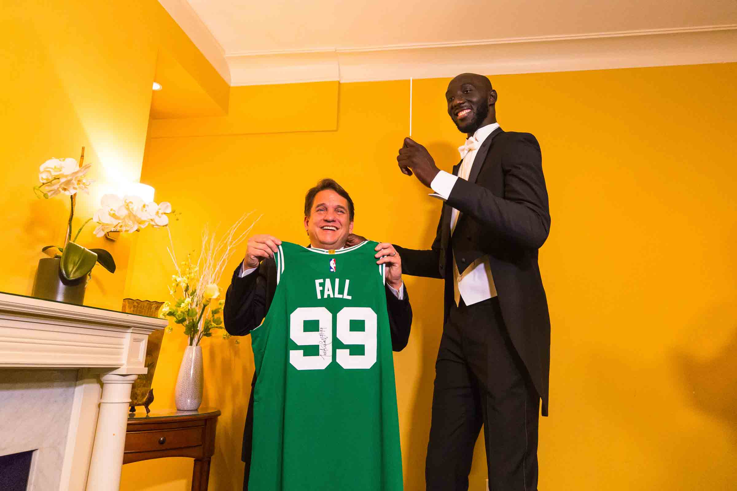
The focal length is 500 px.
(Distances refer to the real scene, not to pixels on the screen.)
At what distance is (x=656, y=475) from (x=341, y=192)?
6.66 feet

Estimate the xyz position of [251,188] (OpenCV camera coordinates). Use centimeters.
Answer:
(-71, -34, 301)

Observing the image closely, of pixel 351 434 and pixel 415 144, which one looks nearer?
pixel 351 434

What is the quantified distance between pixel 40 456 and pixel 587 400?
91.3 inches

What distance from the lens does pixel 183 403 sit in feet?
7.58

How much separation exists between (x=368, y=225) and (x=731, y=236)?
1.91m

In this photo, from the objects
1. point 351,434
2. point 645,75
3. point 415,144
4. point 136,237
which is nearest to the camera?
point 351,434

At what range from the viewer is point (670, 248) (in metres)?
2.61

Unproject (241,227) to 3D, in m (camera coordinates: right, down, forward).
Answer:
(-0.76, -0.11, 2.96)

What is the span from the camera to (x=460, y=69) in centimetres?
296

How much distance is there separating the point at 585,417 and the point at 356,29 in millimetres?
2382

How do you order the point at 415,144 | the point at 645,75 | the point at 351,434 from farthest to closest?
the point at 645,75
the point at 415,144
the point at 351,434

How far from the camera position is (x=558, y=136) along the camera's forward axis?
2.81 meters

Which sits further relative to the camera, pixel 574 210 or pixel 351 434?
pixel 574 210

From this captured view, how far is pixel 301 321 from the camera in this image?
160cm

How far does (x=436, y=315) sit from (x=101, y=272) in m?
1.63

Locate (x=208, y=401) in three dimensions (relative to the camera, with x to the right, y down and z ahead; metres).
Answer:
(-0.88, 0.86, 2.74)

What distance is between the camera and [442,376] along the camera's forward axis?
1.75 metres

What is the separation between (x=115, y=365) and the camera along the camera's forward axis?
5.42 ft

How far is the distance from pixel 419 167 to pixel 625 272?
1.54 meters

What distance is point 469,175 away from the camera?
1.81 metres

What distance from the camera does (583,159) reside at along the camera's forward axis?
276cm

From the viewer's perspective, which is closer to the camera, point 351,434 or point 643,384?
point 351,434
